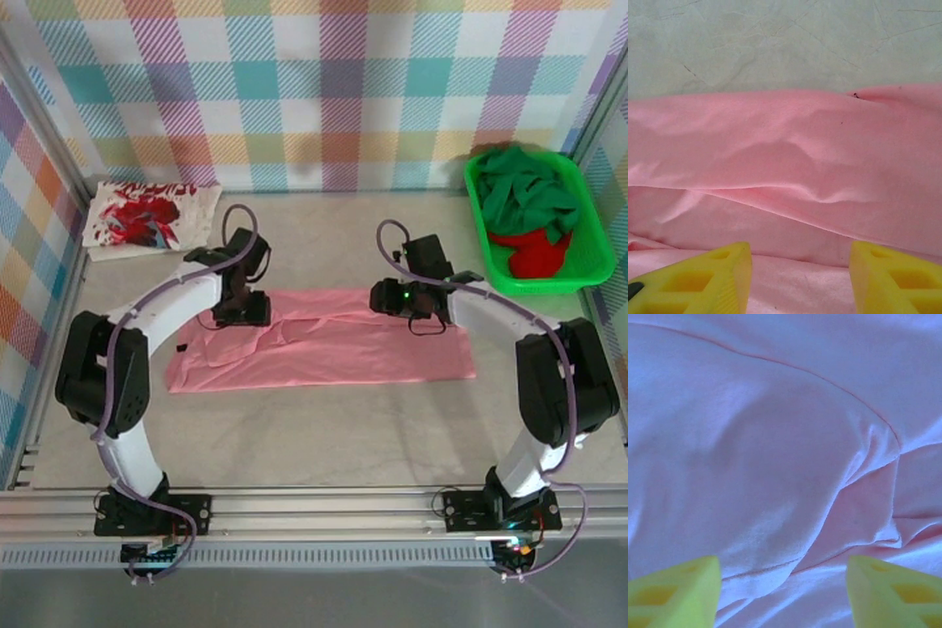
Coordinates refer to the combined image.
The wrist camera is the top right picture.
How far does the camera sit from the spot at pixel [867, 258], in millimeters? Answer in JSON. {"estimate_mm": 73}
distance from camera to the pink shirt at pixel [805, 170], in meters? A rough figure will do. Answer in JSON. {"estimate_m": 0.17}
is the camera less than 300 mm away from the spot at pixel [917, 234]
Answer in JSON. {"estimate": true}
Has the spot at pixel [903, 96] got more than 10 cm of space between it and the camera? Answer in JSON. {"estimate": true}
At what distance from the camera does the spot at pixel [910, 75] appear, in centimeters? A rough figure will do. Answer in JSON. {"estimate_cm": 15}
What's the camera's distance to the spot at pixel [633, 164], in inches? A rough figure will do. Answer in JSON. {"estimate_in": 10}
